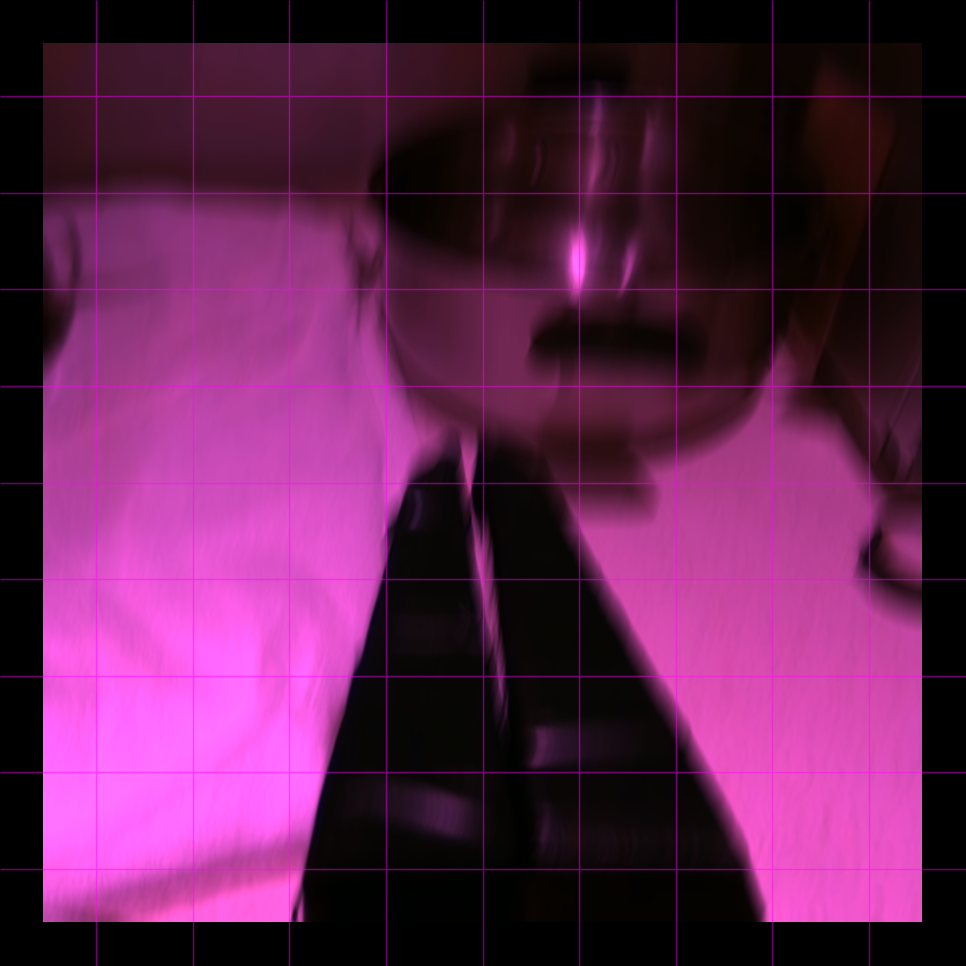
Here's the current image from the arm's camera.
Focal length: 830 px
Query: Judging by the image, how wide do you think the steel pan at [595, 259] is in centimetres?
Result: approx. 21.3 cm
